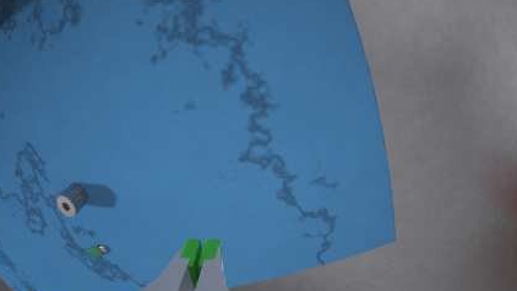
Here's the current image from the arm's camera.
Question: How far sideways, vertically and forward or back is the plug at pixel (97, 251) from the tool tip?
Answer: Left: 6.3 inches, then down: 3.8 inches, then forward: 3.2 inches

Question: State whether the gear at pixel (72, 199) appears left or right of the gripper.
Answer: Left

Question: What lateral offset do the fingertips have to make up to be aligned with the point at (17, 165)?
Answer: Left: 9.8 inches

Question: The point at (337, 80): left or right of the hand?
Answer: Right

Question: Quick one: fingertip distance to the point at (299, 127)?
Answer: 4.4 inches

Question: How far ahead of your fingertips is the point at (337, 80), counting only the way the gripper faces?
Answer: 3.4 inches

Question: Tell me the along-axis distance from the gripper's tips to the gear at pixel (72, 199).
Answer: 2.7 inches

